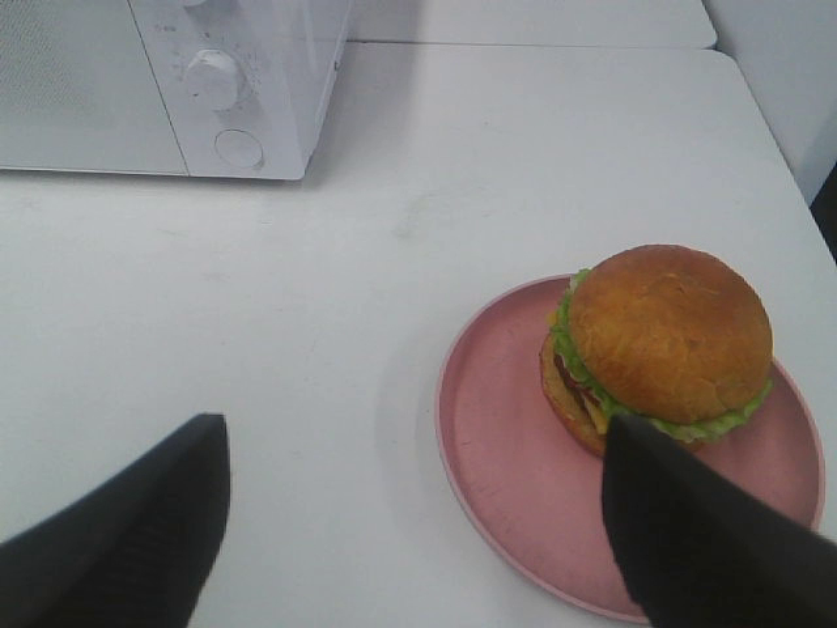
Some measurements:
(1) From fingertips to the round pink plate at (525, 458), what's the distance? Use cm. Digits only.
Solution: 26.3
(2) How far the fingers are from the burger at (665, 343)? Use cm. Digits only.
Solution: 21.9
